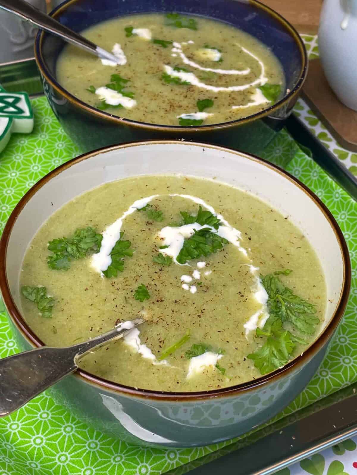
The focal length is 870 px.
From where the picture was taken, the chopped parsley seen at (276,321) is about 13.6 inches away.
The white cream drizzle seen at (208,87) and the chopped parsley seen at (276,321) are 7.1 inches apart.
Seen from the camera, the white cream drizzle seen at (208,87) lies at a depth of 19.0 inches.
